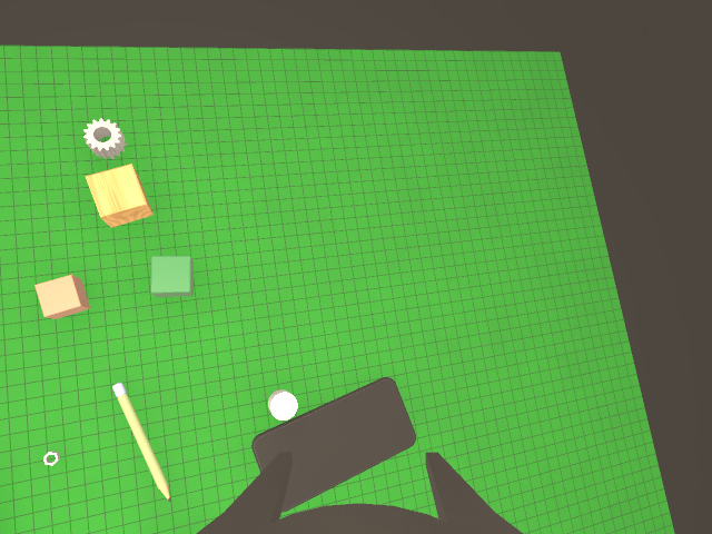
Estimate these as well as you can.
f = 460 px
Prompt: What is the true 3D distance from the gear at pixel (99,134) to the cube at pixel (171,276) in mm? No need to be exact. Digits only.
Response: 153

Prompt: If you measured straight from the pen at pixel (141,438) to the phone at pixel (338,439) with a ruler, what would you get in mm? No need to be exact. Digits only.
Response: 170

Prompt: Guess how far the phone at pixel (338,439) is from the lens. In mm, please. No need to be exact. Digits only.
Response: 430

